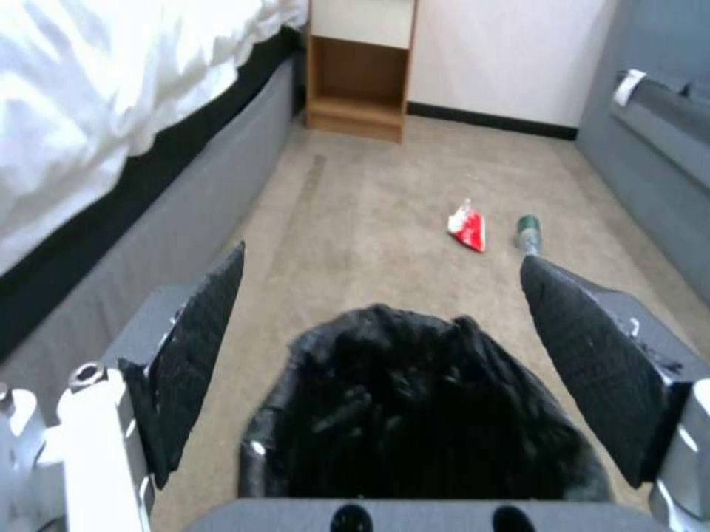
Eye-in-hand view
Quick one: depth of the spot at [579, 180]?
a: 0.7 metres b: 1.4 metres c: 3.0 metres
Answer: b: 1.4 metres
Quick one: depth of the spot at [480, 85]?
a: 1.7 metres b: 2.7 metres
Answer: a: 1.7 metres
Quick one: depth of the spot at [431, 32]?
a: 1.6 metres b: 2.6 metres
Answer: a: 1.6 metres
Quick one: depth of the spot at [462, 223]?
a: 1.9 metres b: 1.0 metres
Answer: b: 1.0 metres
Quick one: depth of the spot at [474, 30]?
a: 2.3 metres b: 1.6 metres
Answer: b: 1.6 metres
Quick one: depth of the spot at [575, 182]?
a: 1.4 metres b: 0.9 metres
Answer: a: 1.4 metres
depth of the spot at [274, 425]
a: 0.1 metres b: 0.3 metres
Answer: b: 0.3 metres
